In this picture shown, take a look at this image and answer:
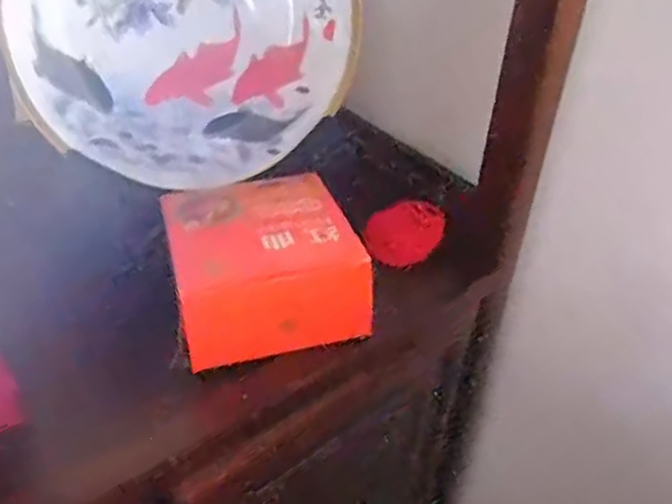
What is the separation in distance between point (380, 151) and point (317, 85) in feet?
0.233

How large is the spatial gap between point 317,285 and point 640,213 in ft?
0.676

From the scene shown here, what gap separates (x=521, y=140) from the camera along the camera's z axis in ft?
1.635

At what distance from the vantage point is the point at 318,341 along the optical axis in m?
0.458

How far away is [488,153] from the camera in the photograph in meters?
0.512

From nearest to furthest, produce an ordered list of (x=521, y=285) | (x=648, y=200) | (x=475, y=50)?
1. (x=648, y=200)
2. (x=475, y=50)
3. (x=521, y=285)

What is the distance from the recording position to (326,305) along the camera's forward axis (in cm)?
45.8

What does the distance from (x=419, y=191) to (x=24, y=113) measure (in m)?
0.291

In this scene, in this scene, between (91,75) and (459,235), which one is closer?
(91,75)

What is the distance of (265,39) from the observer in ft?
1.748

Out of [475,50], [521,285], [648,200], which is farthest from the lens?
[521,285]

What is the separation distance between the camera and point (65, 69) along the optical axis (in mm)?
491

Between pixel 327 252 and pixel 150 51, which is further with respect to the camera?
pixel 150 51

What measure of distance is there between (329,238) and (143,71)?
0.191m

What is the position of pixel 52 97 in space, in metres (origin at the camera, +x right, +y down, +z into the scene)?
(-0.196, -0.107, 0.491)

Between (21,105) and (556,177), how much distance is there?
368 mm

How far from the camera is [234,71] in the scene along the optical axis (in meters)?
0.539

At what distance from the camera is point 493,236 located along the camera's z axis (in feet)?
1.792

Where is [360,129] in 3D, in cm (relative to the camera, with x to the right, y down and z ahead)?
(2.0, -9.7, 56.2)

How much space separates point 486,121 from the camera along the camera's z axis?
50.4cm

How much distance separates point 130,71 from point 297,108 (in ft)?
0.418

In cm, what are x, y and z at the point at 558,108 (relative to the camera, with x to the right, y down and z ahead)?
(15.0, -9.7, 47.9)

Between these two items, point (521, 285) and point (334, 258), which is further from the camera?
point (521, 285)
